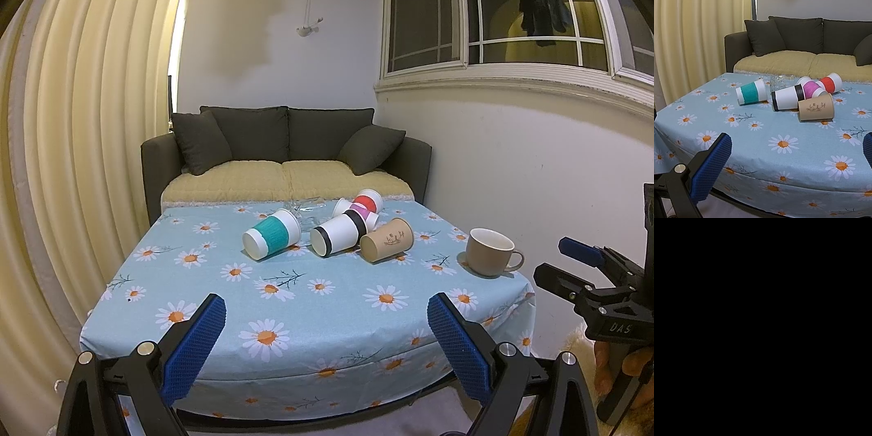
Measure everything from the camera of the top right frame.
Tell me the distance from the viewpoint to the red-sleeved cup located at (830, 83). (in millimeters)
About 519mm.

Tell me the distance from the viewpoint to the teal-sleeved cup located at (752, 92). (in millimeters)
About 508mm.

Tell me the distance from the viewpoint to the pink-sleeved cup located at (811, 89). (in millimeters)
About 481mm.

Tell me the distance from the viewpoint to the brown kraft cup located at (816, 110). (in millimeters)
About 393mm.

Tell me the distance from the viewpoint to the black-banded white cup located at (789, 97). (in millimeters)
About 454mm.

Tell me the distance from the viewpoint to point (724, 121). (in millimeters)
About 456mm.

